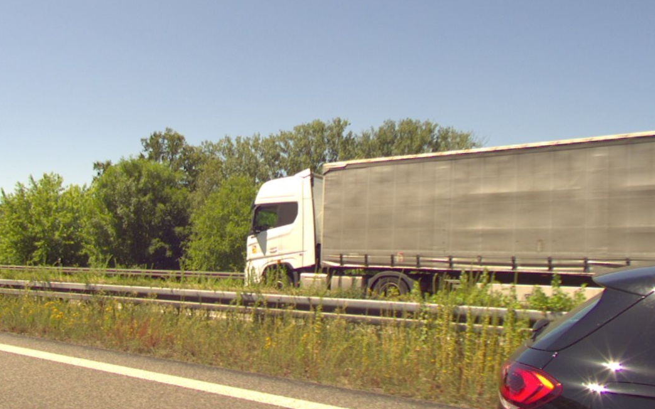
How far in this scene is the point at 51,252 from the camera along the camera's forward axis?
164 ft

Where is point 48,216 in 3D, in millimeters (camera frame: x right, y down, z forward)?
(-25148, 889, 53553)

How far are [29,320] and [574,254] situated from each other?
1144 cm

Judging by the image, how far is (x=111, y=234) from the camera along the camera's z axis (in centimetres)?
4482

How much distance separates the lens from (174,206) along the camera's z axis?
4551 centimetres

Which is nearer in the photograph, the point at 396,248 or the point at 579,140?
the point at 579,140

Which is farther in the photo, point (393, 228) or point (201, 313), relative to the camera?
point (393, 228)

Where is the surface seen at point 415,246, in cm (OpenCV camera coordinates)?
(216, 106, 1655)

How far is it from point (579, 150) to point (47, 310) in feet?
38.3

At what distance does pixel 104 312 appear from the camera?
10.3m

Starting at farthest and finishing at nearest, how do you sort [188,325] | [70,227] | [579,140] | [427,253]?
[70,227] > [427,253] > [579,140] > [188,325]

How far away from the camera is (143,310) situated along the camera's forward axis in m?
9.88

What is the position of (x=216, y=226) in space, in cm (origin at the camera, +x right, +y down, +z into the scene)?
(-727, 138, 4078)

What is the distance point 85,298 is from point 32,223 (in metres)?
45.7

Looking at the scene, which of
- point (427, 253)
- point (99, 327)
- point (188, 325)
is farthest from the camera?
point (427, 253)

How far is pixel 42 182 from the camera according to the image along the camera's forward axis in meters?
54.7

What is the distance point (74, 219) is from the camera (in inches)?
1976

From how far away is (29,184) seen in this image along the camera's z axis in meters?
53.0

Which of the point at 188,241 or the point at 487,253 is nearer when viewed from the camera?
the point at 487,253

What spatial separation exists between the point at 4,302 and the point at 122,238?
3555 centimetres

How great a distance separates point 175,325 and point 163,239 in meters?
38.2

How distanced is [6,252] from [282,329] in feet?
172

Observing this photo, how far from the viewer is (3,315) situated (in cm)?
1073
